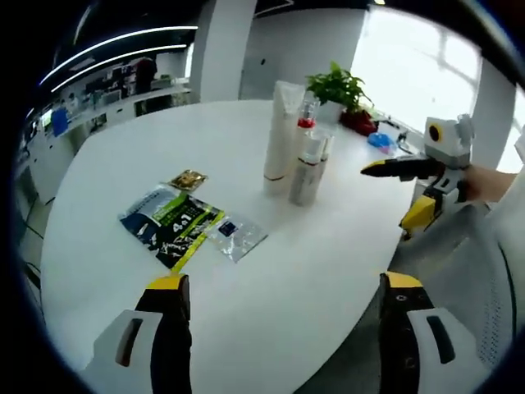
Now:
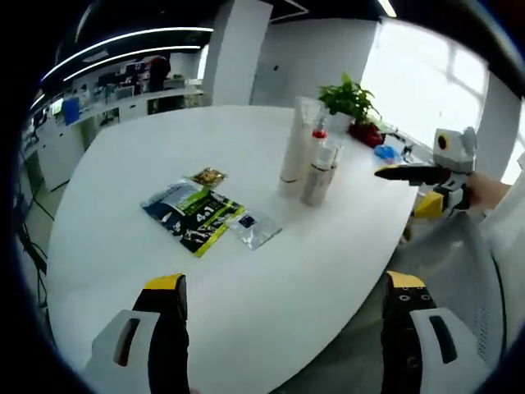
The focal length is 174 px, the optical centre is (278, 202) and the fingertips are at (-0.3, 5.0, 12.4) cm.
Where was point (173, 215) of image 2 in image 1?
[149, 226]
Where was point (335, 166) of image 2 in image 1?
[325, 158]
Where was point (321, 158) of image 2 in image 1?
[309, 151]
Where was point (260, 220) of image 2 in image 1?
[242, 227]
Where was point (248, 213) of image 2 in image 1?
[229, 218]
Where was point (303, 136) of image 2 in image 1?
[286, 127]
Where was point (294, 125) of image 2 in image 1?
[275, 115]
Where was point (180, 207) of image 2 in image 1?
[156, 217]
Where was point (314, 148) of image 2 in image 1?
[300, 141]
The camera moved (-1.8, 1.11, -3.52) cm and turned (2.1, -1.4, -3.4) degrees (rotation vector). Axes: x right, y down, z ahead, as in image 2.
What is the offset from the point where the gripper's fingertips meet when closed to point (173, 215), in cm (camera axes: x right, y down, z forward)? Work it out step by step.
Same point in image 1: (149, 226)
Lens distortion: too large to triangulate
Estimated depth ≈ 23.9 cm
Right of the camera ≈ -16.7 cm
Down from the camera ≈ 2.1 cm
Offset = (right, down, depth) − fingertips = (-16.7, 2.1, 23.9) − (-0.3, 5.0, 12.4) = (-16.4, -2.9, 11.5) cm
Between the fingers? no
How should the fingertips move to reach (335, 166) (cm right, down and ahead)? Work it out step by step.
Same point in image 1: (325, 158)
Lens distortion: small
Corrected for the turn = (325, 158) rotated by (-2.1, 1.4, 3.4) degrees = (332, 167)
Shift in x = 332 − 335 = -3 px, too small to triangulate
Estimated depth ≈ 30.5 cm
Right of the camera ≈ 10.4 cm
Down from the camera ≈ -6.6 cm
Offset = (right, down, depth) − fingertips = (10.4, -6.6, 30.5) − (-0.3, 5.0, 12.4) = (10.7, -11.6, 18.1) cm
Between the fingers? no
